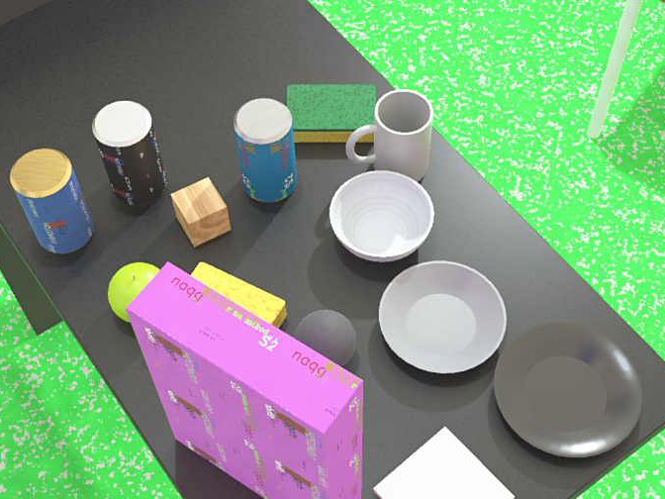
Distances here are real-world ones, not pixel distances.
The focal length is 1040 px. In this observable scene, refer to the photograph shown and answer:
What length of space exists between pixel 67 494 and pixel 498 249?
3.264ft

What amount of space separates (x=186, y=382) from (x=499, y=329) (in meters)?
0.382

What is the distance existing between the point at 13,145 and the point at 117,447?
743 millimetres

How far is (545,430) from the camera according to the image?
1.086m

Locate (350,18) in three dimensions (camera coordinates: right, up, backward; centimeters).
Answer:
(4.3, 53.9, -242.6)

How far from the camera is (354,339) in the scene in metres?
1.108

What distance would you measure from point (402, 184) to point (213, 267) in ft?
0.801

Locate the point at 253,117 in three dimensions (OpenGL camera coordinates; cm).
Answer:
(-8.8, 14.8, -117.0)

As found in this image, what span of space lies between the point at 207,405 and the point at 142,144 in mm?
365

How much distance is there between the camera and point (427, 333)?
45.43 inches

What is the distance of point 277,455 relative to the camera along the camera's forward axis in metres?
0.916

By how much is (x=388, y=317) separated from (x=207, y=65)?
45.1cm

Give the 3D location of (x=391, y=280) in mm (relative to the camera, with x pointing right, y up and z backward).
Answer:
(68, -36, -1195)

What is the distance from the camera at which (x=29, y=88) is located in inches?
53.49

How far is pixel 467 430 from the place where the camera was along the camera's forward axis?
3.597ft

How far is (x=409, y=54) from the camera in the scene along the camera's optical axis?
236.2cm

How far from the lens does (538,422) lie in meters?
1.094

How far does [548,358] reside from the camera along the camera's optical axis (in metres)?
1.134
